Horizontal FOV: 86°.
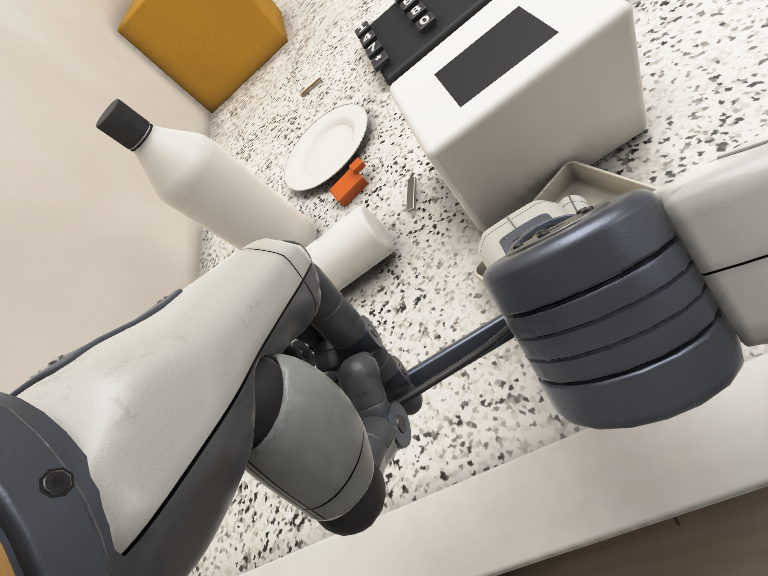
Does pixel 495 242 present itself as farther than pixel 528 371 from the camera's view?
No

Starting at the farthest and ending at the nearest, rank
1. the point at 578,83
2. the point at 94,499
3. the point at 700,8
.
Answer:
the point at 700,8
the point at 578,83
the point at 94,499

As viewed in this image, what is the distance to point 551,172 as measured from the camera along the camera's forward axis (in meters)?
0.391

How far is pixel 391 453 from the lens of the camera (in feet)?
0.465

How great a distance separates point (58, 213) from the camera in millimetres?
589

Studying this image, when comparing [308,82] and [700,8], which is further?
[308,82]

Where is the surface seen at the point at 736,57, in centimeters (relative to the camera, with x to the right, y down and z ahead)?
(31.6, -20.7, 36.8)

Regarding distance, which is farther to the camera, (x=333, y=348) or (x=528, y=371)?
(x=528, y=371)

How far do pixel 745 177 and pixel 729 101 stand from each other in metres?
0.353

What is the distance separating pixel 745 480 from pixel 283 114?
35.93 inches

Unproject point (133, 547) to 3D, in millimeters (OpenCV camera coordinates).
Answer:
(-37, 39, 61)

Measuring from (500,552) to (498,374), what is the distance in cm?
13.5

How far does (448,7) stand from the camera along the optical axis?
65.0 centimetres

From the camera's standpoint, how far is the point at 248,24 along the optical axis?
3.368 ft

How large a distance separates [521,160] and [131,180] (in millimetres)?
703

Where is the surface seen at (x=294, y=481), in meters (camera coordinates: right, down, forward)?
(-0.021, 0.046, 0.098)

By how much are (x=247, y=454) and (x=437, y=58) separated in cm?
41.5

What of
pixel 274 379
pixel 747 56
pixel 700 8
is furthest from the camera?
pixel 700 8

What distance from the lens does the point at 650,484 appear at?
247 mm

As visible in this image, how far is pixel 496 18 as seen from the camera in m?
0.374

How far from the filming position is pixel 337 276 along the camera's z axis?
0.481 m

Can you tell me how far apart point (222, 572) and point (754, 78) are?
0.688 m

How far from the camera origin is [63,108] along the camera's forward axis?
0.704 m
